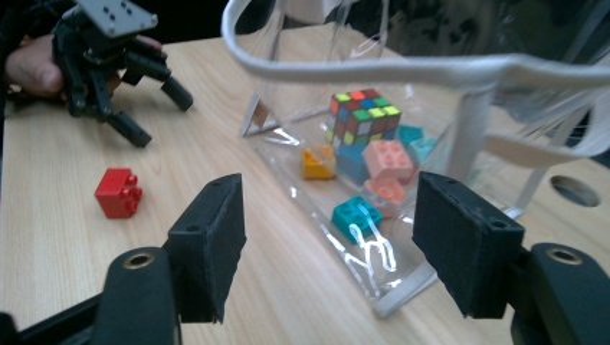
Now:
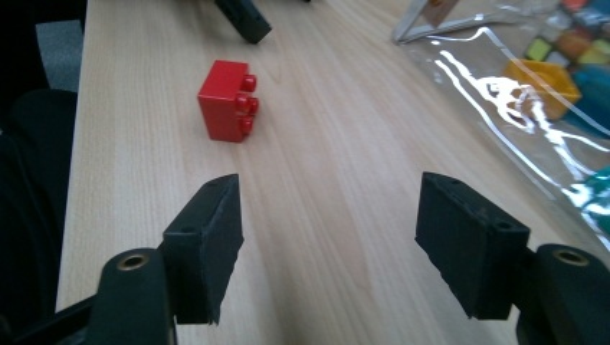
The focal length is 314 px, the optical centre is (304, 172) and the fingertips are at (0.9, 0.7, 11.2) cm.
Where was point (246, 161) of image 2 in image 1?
[133, 230]
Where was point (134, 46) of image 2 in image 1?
[47, 158]
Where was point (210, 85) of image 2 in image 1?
[103, 185]
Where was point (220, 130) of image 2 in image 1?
[114, 212]
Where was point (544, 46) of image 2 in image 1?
[331, 133]
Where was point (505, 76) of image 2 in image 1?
[302, 154]
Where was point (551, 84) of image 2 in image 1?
[324, 158]
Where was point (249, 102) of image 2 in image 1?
[132, 192]
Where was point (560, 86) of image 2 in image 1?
[328, 159]
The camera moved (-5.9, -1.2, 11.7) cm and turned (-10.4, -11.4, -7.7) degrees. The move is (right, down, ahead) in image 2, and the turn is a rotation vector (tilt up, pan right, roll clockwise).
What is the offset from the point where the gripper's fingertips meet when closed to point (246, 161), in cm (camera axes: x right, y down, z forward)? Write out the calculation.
Same point in image 1: (133, 230)
Lens distortion: small
Without the rotation = (133, 230) rotated by (10.4, 11.4, 7.7) degrees = (206, 153)
Shift in x = 206 - 246 = -40 px
Pixels from centre = 206 - 304 = -98 px
Depth = (focal length * move right - pixels from centre * move ahead) / shift = (314 * (-5.9) - (-98) * 11.7) / (-40) = (-1852.6 - (-1146.6)) / (-40) = -706 / (-40) = 17.6 cm
Right of the camera = (x - centre x) * depth / focal length = (246 - 304) * 17.6 / 314 = -3.3 cm
Down from the camera = (y - centre y) * depth / focal length = (161 - 172) * 17.6 / 314 = -0.6 cm
Offset = (right, down, depth) - fingertips = (-3.3, -0.6, 17.6) - (0.9, 0.7, 11.2) = (-4.2, -1.3, 6.4) cm
Would closing now pinch that exact spot? no
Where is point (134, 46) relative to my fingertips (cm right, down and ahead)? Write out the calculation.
Same point in image 1: (47, 158)
Lens distortion: small
Without the rotation = (47, 158) rotated by (10.4, 11.4, 7.7) degrees = (139, 78)
Shift in y = 78 - 46 = 32 px
Pixels from centre = 78 - 172 = -94 px
Depth = (focal length * move down - pixels from centre * move ahead) / shift = (314 * (-1.2) - (-94) * 11.7) / 32 = (-376.8 - (-1099.8)) / 32 = 723 / 32 = 22.6 cm
Right of the camera ≈ -12.4 cm
Down from the camera ≈ -9.1 cm
Offset = (right, down, depth) - fingertips = (-12.4, -9.1, 22.6) - (0.9, 0.7, 11.2) = (-13.3, -9.8, 11.4) cm
Would closing now pinch that exact spot? no
